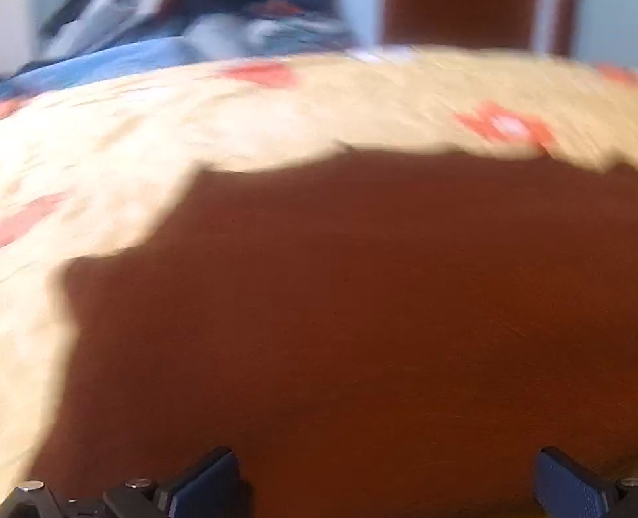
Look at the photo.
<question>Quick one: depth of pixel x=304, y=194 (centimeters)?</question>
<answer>Roughly 29.5cm.</answer>
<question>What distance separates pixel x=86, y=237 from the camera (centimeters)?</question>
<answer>Roughly 29.4cm.</answer>
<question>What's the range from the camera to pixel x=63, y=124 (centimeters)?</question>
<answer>Roughly 51.4cm.</answer>
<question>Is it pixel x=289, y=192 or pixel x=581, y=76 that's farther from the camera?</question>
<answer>Pixel x=581, y=76.</answer>
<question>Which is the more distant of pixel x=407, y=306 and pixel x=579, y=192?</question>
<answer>Pixel x=579, y=192.</answer>
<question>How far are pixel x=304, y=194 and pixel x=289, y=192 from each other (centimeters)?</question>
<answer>Roughly 1.0cm.</answer>
